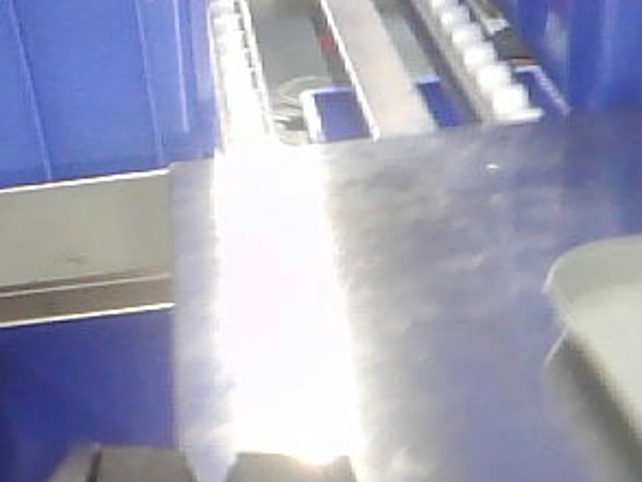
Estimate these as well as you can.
Camera distance of the point at column 81, row 376, in meters?
=> 1.152 m.
quick check: the point at column 405, row 304 or the point at column 204, row 107 closer to cam?
=> The point at column 405, row 304.
Tell me by how much the point at column 437, row 264 is farther from the camera than the point at column 612, row 363. (in meters)
=> 0.081 m.
I need to know: is the point at column 79, row 103 over 0.8 m from the camera?
=> No.
What's the range from the camera to the point at column 25, row 260, in meters?
=> 0.621 m.
